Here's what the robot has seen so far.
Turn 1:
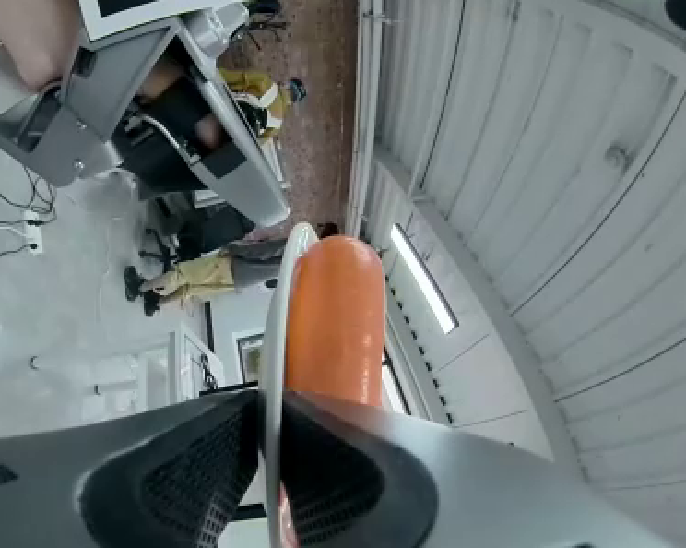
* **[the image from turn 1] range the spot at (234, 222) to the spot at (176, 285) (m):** 0.95
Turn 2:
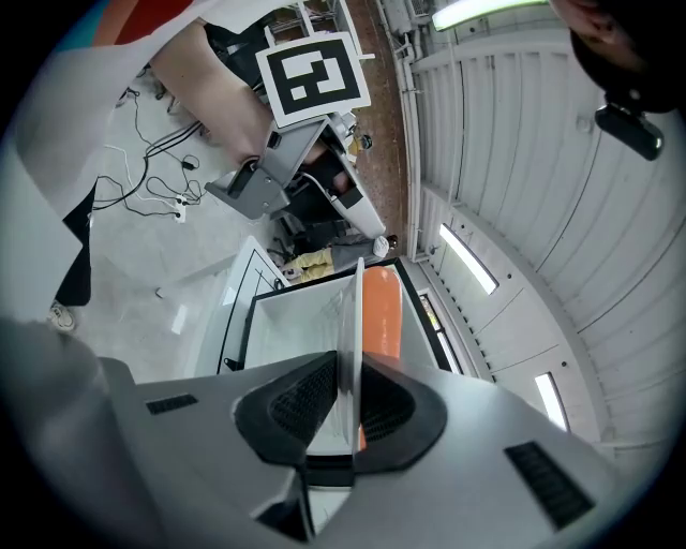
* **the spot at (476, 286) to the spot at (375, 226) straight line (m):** 2.89
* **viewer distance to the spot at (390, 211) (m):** 3.22
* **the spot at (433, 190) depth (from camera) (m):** 2.36
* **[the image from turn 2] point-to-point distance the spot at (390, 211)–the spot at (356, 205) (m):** 3.43
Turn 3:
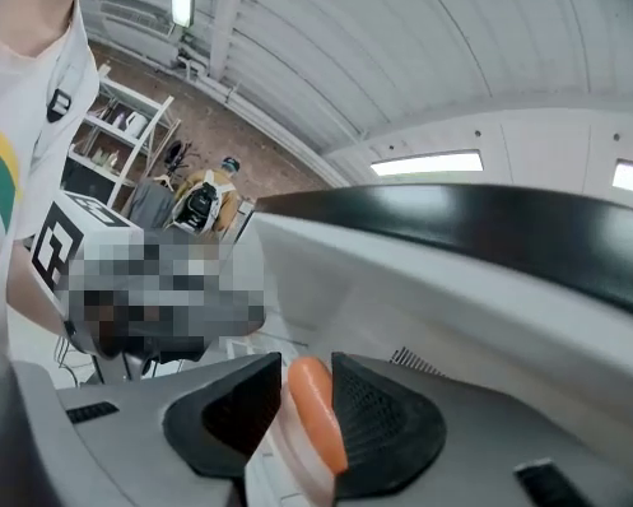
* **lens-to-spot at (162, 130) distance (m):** 1.86
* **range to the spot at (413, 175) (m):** 2.38
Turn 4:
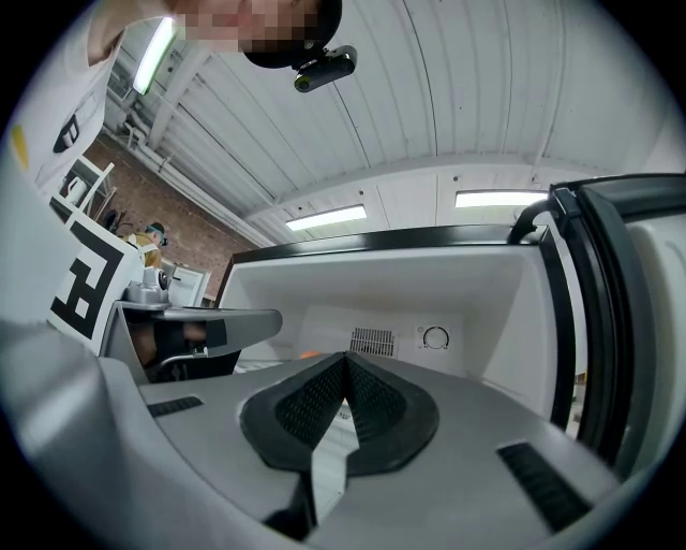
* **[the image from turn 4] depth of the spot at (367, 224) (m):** 2.62
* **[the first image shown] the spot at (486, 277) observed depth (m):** 2.39
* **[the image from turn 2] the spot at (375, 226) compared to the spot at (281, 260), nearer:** spot at (375, 226)
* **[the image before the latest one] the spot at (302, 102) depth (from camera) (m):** 2.10
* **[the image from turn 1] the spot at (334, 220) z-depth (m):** 4.39
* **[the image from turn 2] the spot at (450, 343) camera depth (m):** 2.82
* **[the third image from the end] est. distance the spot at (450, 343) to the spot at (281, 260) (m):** 3.62
